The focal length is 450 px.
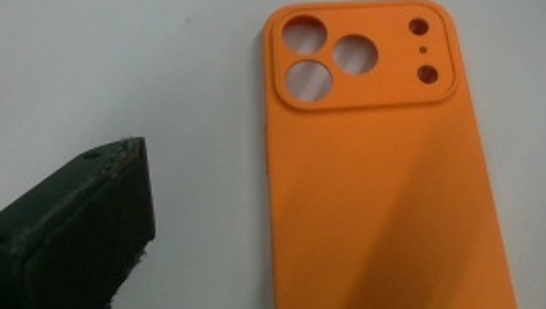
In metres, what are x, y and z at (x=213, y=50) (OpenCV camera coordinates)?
(-0.023, -0.042, 0.179)

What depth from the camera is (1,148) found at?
6.87 inches

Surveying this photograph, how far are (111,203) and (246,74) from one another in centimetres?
10.6

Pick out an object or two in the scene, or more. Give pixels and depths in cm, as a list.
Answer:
- case (381, 187): 14.5 cm

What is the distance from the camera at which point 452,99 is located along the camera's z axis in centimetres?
15.1

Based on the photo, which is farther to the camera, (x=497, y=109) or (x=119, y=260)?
(x=497, y=109)

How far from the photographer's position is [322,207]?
0.144 m

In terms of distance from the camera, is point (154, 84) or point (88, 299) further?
point (154, 84)

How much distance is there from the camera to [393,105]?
0.495ft

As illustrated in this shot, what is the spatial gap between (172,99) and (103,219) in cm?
10.4

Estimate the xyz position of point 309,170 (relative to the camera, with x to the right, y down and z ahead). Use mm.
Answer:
(13, 5, 148)

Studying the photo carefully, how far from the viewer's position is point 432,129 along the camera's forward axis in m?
0.148

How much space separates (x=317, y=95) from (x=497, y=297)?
88 mm

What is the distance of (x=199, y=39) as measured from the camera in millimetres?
181

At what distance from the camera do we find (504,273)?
0.441ft

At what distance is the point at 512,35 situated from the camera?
0.171 metres

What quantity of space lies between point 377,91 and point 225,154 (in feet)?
0.196

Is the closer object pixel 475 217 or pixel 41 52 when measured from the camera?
pixel 475 217
